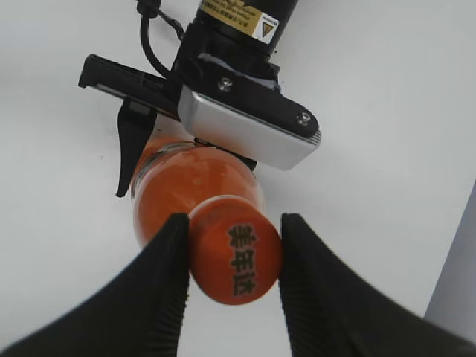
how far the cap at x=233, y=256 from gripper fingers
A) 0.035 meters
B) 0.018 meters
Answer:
B
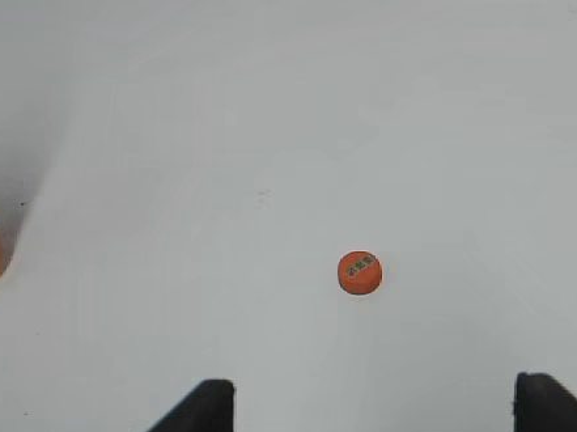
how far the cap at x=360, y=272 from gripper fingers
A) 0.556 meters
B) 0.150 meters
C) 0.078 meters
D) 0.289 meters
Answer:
D
